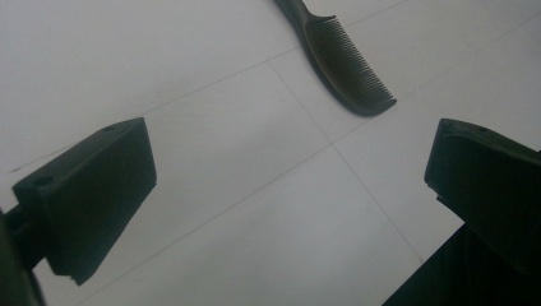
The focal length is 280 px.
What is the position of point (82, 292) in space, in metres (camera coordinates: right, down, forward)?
(-0.107, 0.079, 0.156)

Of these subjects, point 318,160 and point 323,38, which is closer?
point 318,160

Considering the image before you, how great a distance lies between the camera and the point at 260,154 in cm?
20.7

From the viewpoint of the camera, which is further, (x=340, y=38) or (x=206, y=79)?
(x=340, y=38)

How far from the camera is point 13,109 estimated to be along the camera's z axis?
0.188m

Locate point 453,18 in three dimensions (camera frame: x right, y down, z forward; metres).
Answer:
(0.206, -0.152, 0.310)

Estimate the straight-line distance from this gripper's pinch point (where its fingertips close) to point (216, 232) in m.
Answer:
0.101

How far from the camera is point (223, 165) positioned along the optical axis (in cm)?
19.9

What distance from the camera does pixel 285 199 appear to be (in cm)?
19.7

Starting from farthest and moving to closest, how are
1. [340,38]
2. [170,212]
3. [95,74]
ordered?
[340,38]
[95,74]
[170,212]

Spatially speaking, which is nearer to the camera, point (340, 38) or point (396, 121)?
point (396, 121)

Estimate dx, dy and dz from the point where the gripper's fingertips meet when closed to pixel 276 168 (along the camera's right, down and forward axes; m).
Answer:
(-0.001, 0.016, 0.097)

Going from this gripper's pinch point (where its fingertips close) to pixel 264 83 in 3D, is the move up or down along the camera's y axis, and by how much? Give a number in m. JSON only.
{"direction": "up", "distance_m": 0.054}

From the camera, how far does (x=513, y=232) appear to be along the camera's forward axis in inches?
2.56

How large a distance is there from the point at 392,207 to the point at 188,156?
156 millimetres

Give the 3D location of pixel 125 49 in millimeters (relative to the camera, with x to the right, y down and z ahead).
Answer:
(-117, -84, 222)

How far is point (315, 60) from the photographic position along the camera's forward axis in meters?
0.244

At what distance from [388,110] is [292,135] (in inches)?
3.70

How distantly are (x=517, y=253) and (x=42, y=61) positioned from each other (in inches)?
11.17

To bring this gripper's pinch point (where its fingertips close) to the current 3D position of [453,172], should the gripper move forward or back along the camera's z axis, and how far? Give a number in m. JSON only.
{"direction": "back", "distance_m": 0.028}

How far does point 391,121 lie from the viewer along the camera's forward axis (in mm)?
239

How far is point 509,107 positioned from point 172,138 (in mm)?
317

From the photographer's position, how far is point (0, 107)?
187mm

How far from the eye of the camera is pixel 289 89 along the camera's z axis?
23.4 centimetres

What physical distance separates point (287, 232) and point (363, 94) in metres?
0.137

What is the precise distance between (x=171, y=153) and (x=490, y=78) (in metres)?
0.318

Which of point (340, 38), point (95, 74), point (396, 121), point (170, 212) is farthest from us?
point (340, 38)
